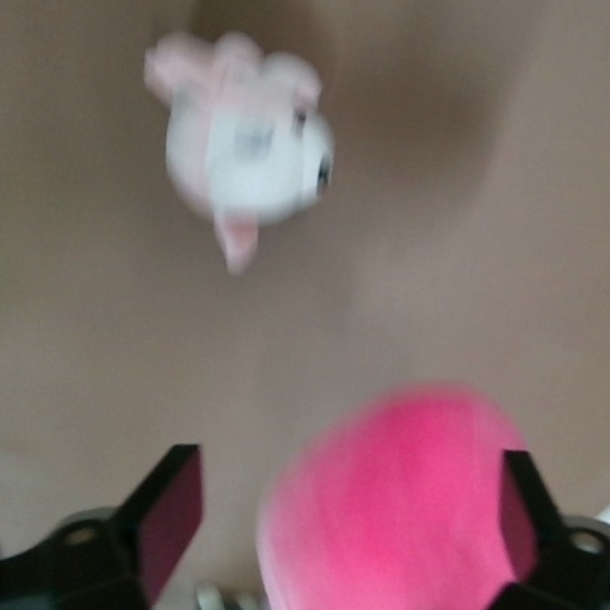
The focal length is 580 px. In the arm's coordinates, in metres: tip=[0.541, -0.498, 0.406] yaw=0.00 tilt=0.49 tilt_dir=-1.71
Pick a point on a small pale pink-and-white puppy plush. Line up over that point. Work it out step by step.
Small pale pink-and-white puppy plush: at (248, 137)
Spot straight below the gripper: (406, 91)
Error right in the image: about -0.099 m
Error up in the image: about 0.009 m (measured in the arm's xy plane; from this camera angle, the point appears below the landing spot)
Image right, in the arm's axes = (cos(yaw), sin(yaw)) = (cos(0.00), sin(0.00)) = (1.000, 0.000)
Image up, in the arm's axes = (-sin(yaw), cos(yaw)) = (0.000, 1.000)
Move = error right * image right + error up * image up = -0.099 * (1.000, 0.000) + 0.009 * (0.000, 1.000) = (-0.099, 0.009) m
Goal = tip + move = (0.541, -0.498) + (-0.099, 0.009) = (0.442, -0.489) m
Length of the move = sqrt((-0.099)^2 + 0.009^2) = 0.099 m
Lined up before moving (within 0.02 m)? 0.099 >= 0.02, so no
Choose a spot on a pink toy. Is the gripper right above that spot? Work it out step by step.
Pink toy: at (377, 535)
Spot straight below the gripper: (406, 91)
Error right in the image: about 0.007 m (measured in the arm's xy plane; from this camera angle, the point appears left of the landing spot)
Error up in the image: about -0.032 m
Image right, in the arm's axes = (cos(yaw), sin(yaw)) = (cos(0.00), sin(0.00)) = (1.000, 0.000)
Image up, in the arm's axes = (-sin(yaw), cos(yaw)) = (0.000, 1.000)
Move = error right * image right + error up * image up = 0.007 * (1.000, 0.000) + (-0.032) * (0.000, 1.000) = (0.007, -0.032) m
Goal = tip + move = (0.541, -0.498) + (0.007, -0.032) = (0.548, -0.530) m
Length of the move = sqrt(0.007^2 + (-0.032)^2) = 0.033 m
Lined up (within 0.02 m)? 0.033 >= 0.02, so no
